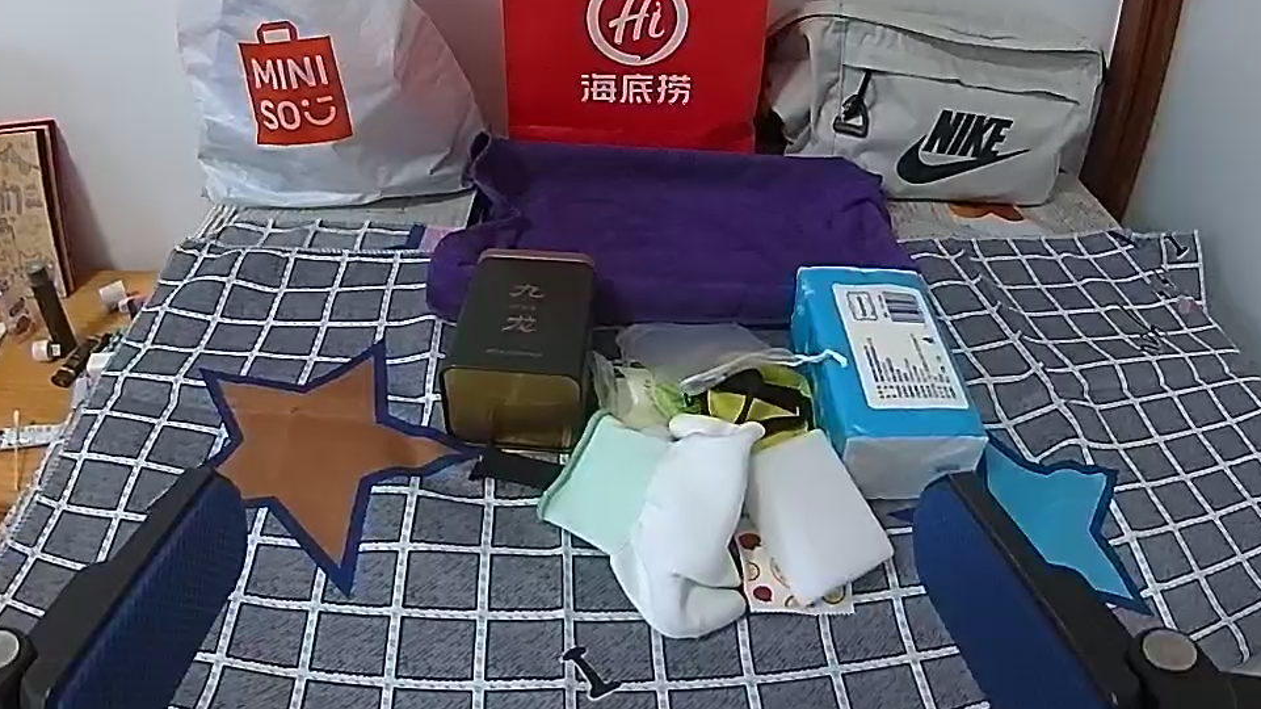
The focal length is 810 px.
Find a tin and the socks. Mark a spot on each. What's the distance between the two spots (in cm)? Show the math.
Tin: at (522, 368), depth ≈ 43.8 cm
Socks: at (690, 538), depth ≈ 35.9 cm
Difference in the image plane ≈ 10.9 cm
Depth difference = 43.8 - 35.9 = 7.9 cm
Straight-line distance = √(difference in the image plane² + depth difference²) = √(10.9² + 7.9²) = 13.5 cm
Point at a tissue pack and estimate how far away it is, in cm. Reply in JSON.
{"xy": [887, 381], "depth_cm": 43.4}
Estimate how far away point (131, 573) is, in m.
0.078
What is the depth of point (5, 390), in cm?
69.7
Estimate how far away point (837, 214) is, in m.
0.654
